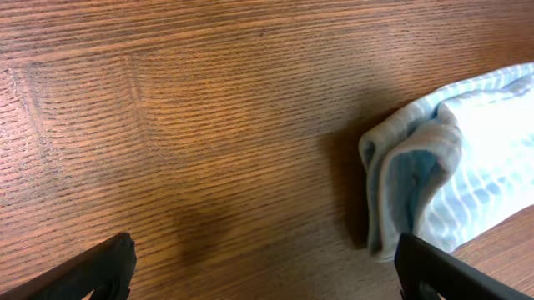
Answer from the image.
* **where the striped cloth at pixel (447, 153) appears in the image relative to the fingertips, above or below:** above
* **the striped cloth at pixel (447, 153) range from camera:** 0.120 m
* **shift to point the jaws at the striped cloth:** right 0.081 m, then up 0.018 m
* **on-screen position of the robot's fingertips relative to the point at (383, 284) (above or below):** above
